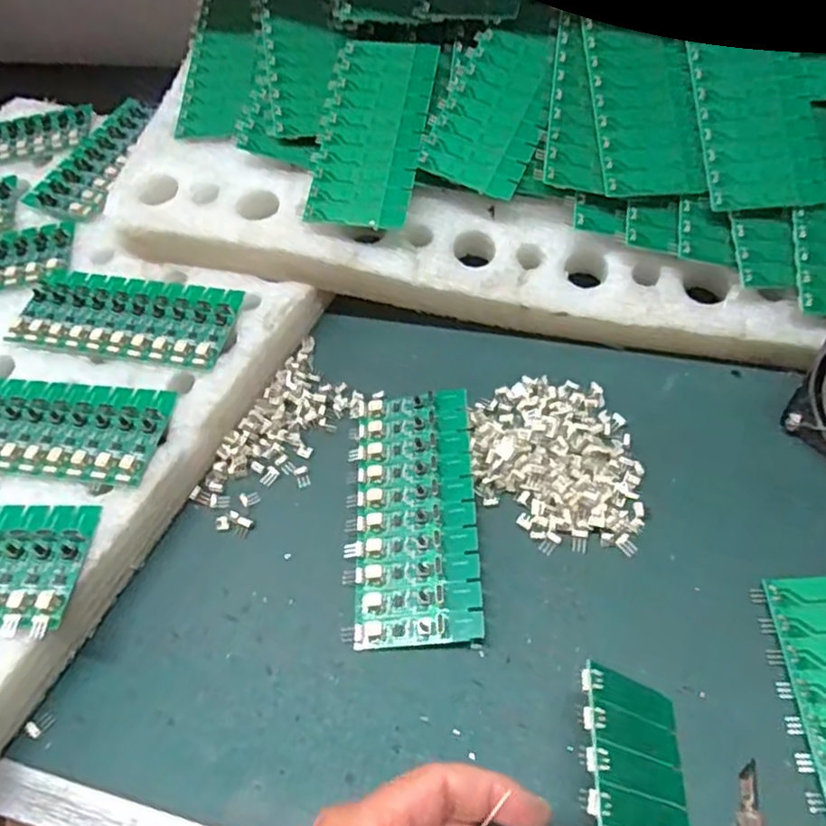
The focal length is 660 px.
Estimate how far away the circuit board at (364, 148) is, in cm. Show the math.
Edge pixels: (388, 43), (353, 226)
Physical size ~ 11.8 cm
Size in the image = sqrt((388 - 353)**2 + (226 - 43)**2) = 186 px
Depth = focal length * physical size / size in the image = 660 * 11.8 / 186 = 41.9 cm
